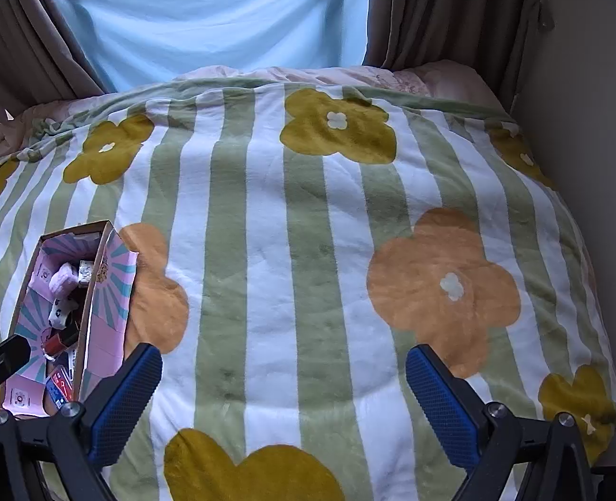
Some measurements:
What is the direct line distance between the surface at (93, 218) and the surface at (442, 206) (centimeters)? Looks like 67.0 centimeters.
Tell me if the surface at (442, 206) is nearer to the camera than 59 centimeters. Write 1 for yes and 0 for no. 1
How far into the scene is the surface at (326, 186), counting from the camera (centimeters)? That's 49.9 centimeters.
